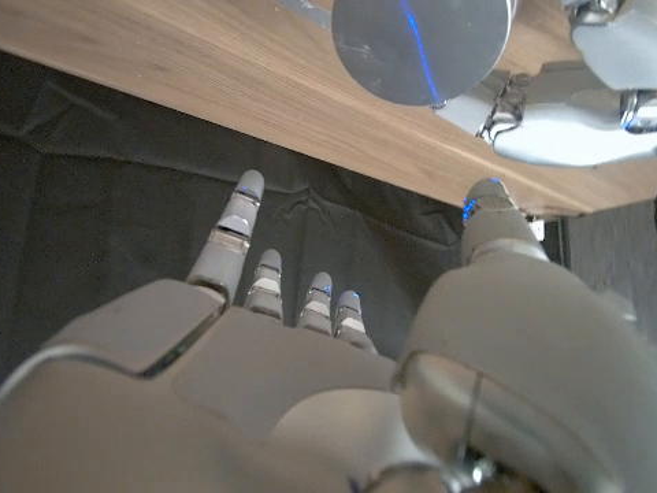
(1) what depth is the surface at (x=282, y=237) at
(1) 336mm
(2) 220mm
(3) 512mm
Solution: (3)
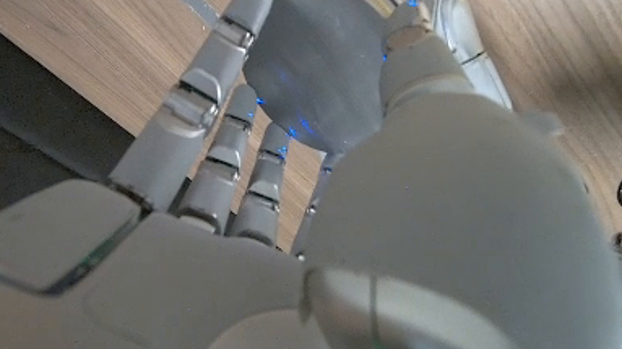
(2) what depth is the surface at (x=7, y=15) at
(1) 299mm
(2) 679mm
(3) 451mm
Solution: (1)
